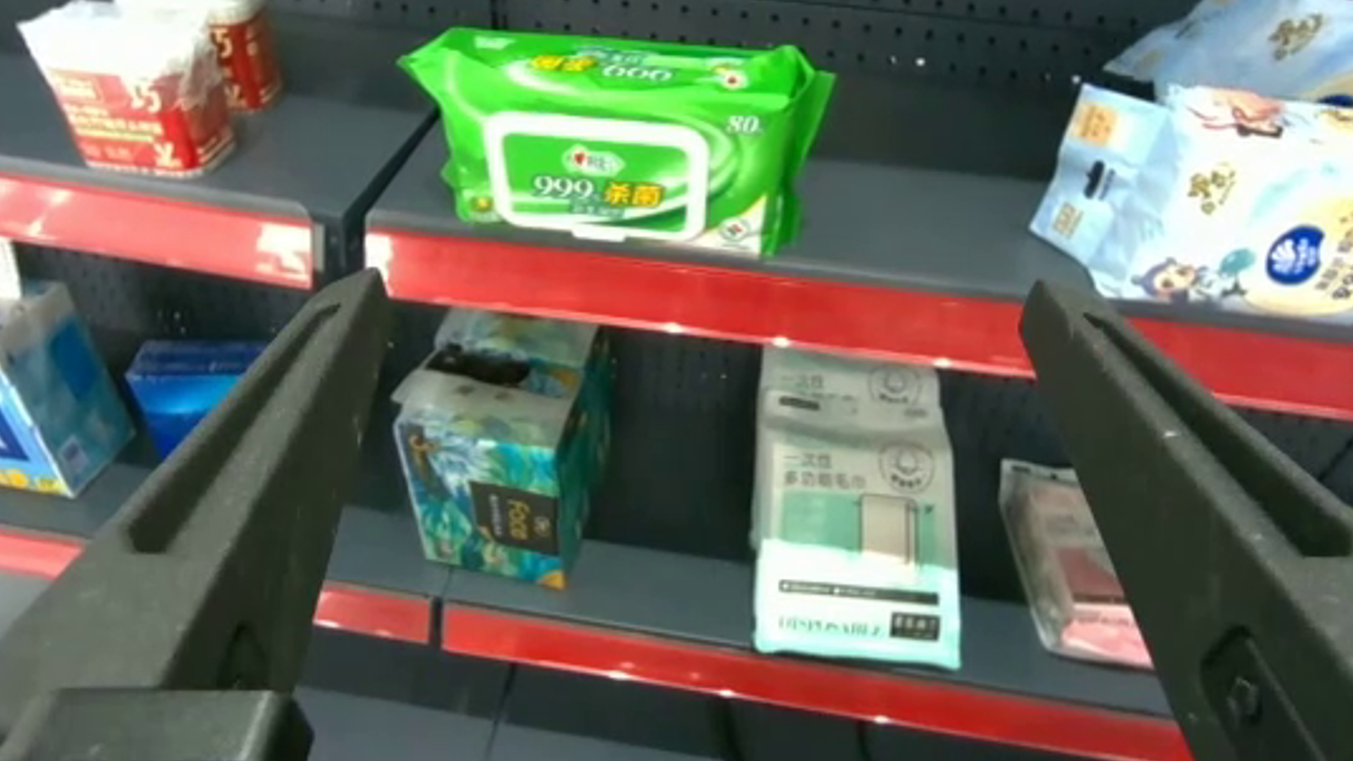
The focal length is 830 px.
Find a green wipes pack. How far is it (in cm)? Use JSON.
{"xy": [626, 139], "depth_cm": 40.9}
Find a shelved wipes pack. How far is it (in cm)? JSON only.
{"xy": [855, 540], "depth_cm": 71.0}
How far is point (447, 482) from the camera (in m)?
0.658
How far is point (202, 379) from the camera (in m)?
0.697
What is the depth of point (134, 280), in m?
0.878
